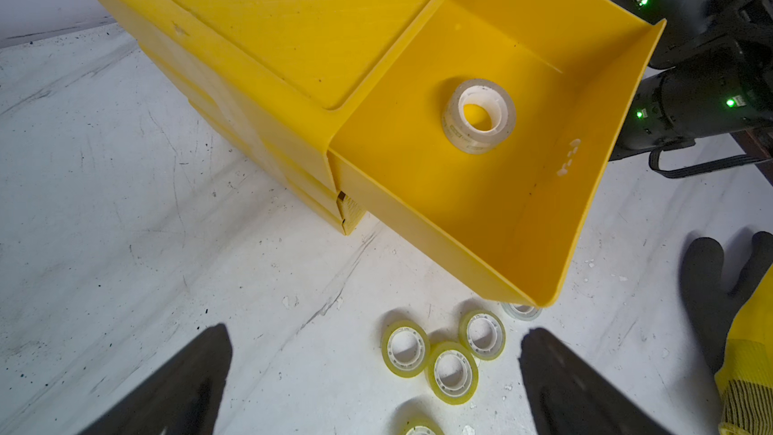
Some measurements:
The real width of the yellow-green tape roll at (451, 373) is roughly 4.9cm.
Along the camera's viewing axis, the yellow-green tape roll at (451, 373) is 30.0cm out.
